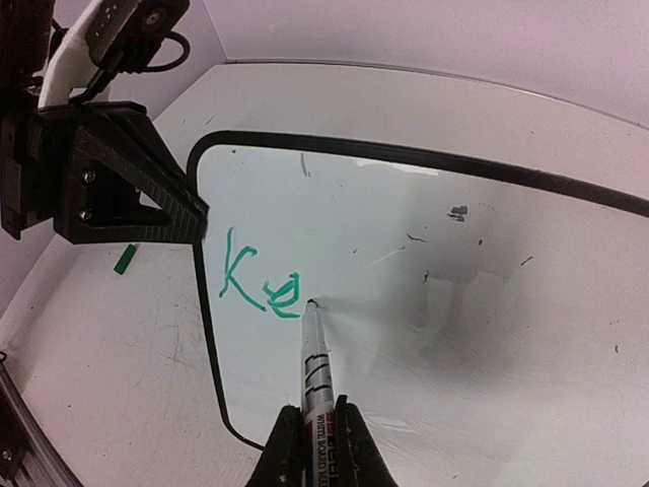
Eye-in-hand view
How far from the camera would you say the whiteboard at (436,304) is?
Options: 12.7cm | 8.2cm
12.7cm
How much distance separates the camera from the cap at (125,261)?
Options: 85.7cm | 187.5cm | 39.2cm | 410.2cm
39.2cm
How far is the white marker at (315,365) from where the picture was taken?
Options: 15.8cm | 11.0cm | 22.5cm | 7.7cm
11.0cm
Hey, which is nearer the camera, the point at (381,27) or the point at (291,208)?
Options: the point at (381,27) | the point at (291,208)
the point at (291,208)
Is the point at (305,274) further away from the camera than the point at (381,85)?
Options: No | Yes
No
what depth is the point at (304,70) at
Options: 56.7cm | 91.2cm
56.7cm
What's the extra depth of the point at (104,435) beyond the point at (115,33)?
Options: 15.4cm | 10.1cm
15.4cm
